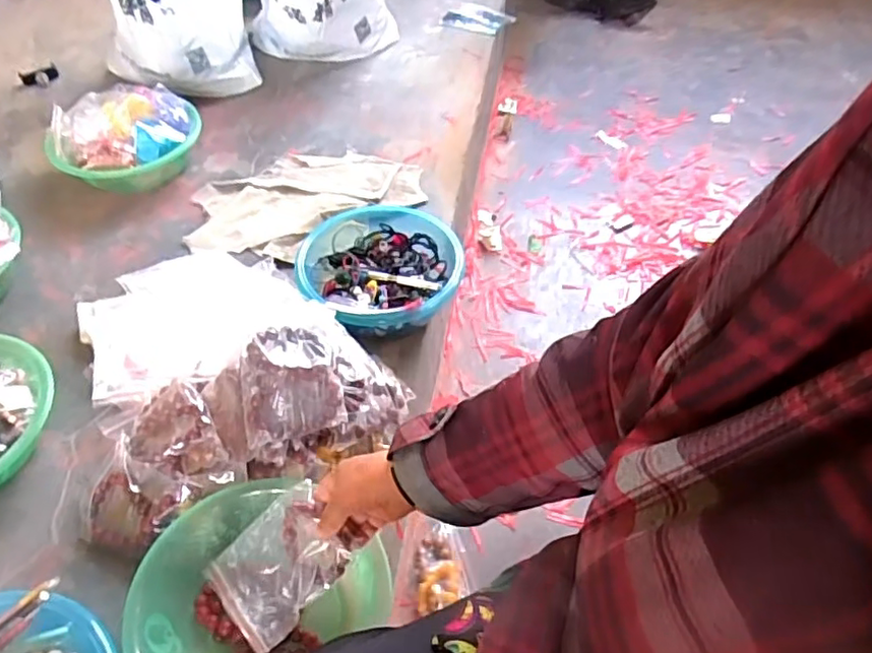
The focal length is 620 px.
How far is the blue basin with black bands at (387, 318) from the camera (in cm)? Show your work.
Endpoints: (294, 269), (465, 269)
Actual span ≈ 24.2 cm
Span in pixels = 465 − 294 = 171 px
Depth = focal length × actual span / span in pixels = 620 × 24.2 / 171 = 87.7 cm
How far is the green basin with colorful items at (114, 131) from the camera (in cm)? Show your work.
Endpoints: (45, 134), (200, 133)
Actual span ≈ 26.0 cm
Span in pixels = √((200 − 45)² + (134 − 133)²) = 155 px
Depth = focal length × actual span / span in pixels = 620 × 26.0 / 155 = 104.0 cm
